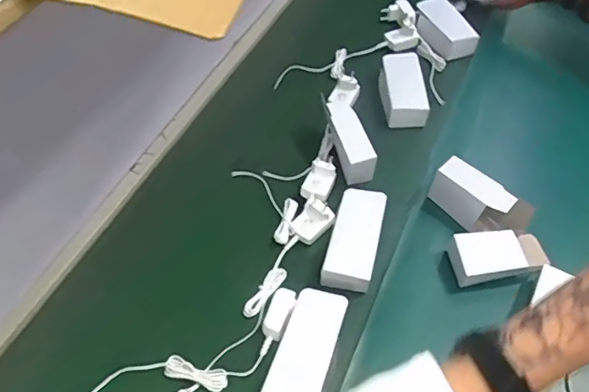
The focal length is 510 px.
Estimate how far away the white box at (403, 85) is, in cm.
89.8
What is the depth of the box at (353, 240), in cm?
70.4
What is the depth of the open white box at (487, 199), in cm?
75.2
